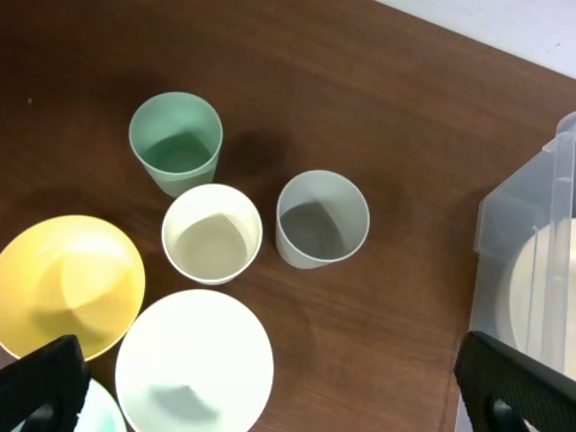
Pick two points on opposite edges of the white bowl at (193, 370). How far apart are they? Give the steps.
True span: about 12.1 cm
Opposite edges: (118, 360), (273, 360)
Apparent span = 273 - 118 = 155 px
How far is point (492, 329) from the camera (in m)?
0.346
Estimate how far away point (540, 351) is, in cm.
24.7
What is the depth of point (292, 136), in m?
0.434
